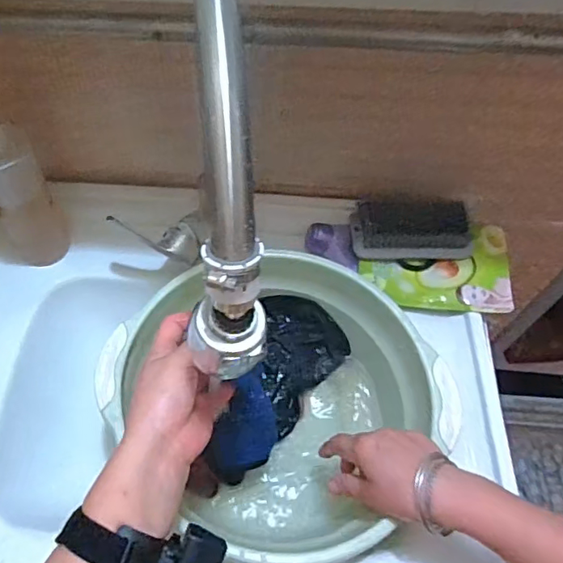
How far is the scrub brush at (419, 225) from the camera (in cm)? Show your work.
Edge pixels: (349, 229), (470, 229)
Real size across the line of sight ≈ 14.3 cm
Size in the image = 470 − 349 = 121 px
Focal length ≈ 530 px
Distance = focal length × real size ÷ size in the image = 530 × 14.3 ÷ 121 = 62.6 cm
